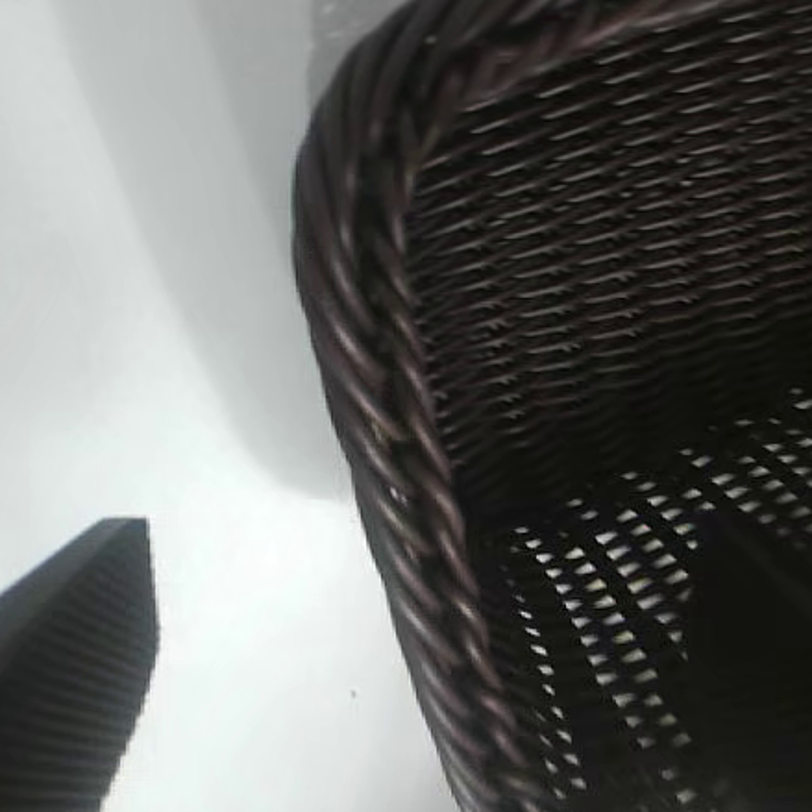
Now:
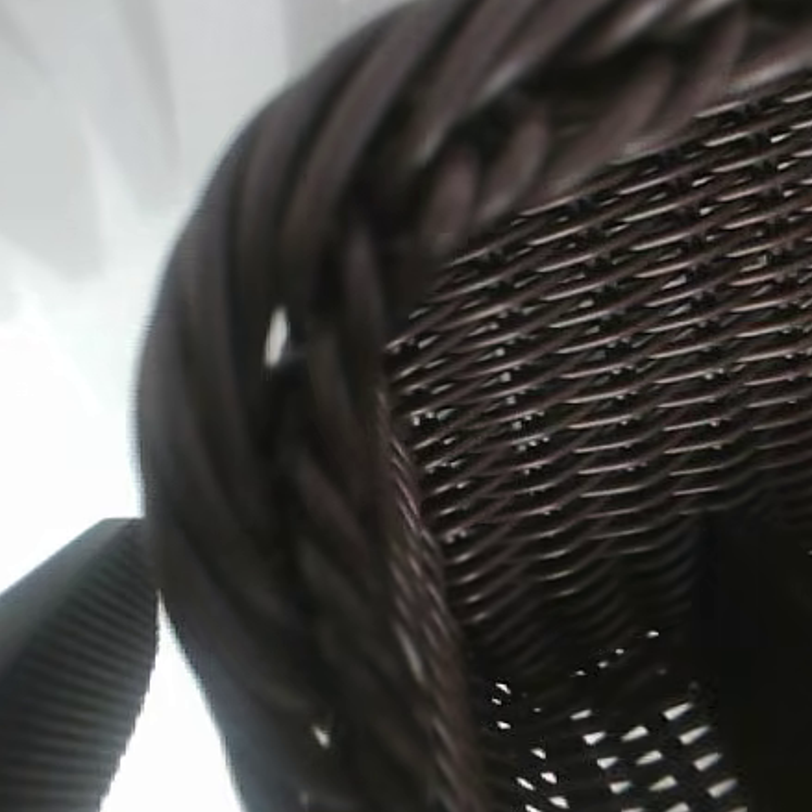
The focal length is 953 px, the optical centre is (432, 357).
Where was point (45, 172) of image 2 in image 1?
[142, 120]
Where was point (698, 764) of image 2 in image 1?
[620, 571]
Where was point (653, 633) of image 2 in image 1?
[587, 484]
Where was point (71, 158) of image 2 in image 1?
[160, 109]
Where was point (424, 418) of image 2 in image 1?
[412, 310]
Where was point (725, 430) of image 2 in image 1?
[636, 320]
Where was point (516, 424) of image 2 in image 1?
[480, 316]
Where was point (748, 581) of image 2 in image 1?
on the gripper
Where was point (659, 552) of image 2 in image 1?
[590, 417]
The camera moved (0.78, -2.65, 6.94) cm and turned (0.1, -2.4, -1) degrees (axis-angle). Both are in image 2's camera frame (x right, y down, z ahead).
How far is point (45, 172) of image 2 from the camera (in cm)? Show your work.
In image 1: (142, 120)
Lens distortion: small
Corrected for the turn = (142, 120) rotated by (-0.1, 2.4, 1) degrees = (189, 120)
Disparity in x = 189 - 45 = 144 px
Pixels from centre = 189 - 432 = -243 px
Depth = (focal length · move right - pixels from centre · move ahead) / disparity = (953 · 0.78 - (-243) · 6.94) / 144 = (743.34 - (-1686.42)) / 144 = 2429.76 / 144 = 16.9 cm
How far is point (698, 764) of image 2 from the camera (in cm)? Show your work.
In image 1: (620, 571)
Lens distortion: small
Corrected for the turn = (620, 571) rotated by (-0.1, 2.4, 1) degrees = (658, 578)
Disparity in y = 578 - 764 = -186 px
Pixels from centre = 578 - 357 = 221 px
Depth = (focal length · move down - pixels from centre · move ahead) / disparity = (953 · (-2.65) - 221 · 6.94) / (-186) = (-2525.45 - 1533.74) / (-186) = -4059.19 / (-186) = 21.8 cm
